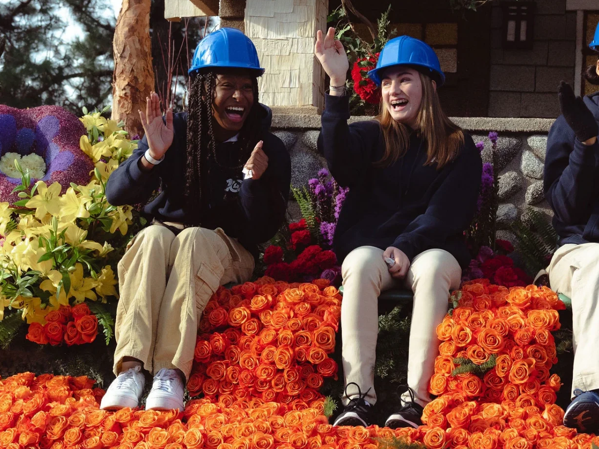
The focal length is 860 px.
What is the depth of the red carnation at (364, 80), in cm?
473.8
